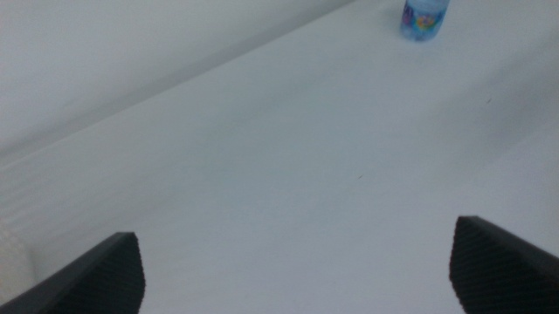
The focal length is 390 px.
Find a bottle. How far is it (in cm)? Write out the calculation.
Position in the image: (425, 21)
Endpoints: (402, 20), (442, 20)
Span in the image = 442 − 402 = 40 px
True span ≈ 6.3 cm
Distance = focal length × true span / span in the image = 390 × 6.3 / 40 = 61.4 cm
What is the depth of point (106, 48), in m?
0.586
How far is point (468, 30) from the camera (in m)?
0.676
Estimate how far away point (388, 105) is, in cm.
59.9
